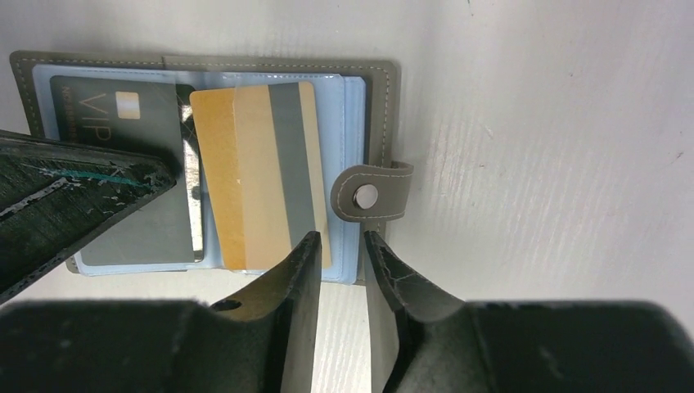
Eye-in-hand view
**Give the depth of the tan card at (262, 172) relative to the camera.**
Approximately 0.156 metres.

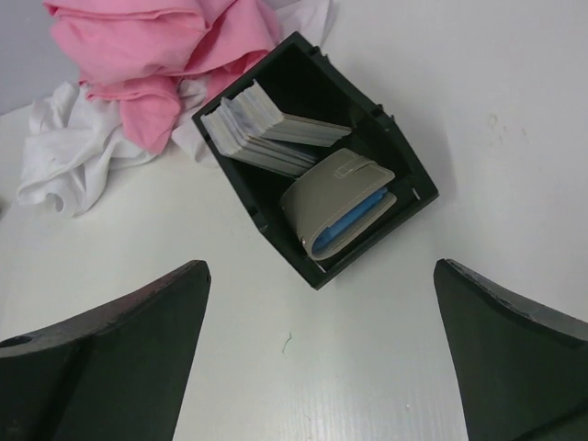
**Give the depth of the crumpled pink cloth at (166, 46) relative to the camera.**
Approximately 0.384 metres.

